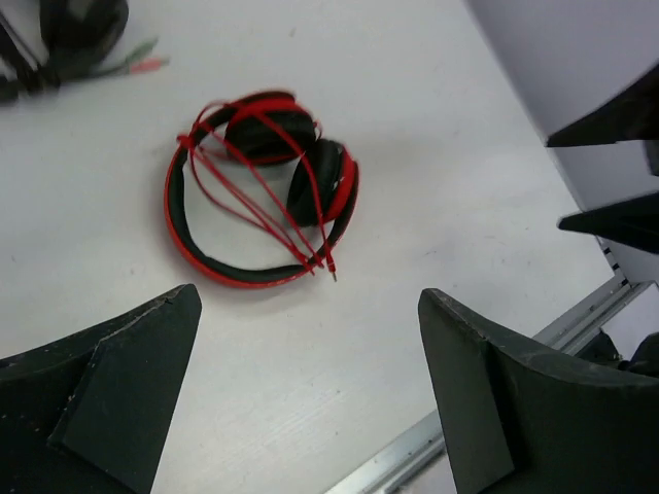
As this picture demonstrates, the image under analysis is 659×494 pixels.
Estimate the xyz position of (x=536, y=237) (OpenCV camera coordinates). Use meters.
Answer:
(0.319, -0.020, 0.595)

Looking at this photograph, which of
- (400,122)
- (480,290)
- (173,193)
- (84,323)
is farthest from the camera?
(400,122)

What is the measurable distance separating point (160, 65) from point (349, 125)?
229 millimetres

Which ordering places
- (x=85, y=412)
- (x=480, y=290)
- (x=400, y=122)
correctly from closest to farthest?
(x=85, y=412) < (x=480, y=290) < (x=400, y=122)

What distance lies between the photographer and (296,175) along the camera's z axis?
39.5cm

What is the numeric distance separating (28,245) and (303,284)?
240 mm

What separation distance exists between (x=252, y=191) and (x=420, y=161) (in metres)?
0.246

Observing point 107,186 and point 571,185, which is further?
point 571,185

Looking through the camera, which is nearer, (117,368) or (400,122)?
(117,368)

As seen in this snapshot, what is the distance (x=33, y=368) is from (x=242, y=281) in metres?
0.290

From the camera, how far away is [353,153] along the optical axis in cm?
50.2

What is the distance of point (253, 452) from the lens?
13.49 inches

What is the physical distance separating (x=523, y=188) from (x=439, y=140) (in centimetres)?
16.3

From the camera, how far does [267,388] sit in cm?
36.5

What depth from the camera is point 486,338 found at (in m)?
0.093

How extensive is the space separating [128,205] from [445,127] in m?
0.446

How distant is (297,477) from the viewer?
35.0 cm

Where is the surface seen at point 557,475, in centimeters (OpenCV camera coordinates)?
(3.9, 3.7, 6.6)

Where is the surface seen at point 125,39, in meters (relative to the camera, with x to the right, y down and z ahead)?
(-0.208, -0.224, 0.424)

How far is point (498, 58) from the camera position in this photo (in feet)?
2.497

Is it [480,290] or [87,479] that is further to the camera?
[480,290]

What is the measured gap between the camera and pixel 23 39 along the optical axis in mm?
378

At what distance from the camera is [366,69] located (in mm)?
564
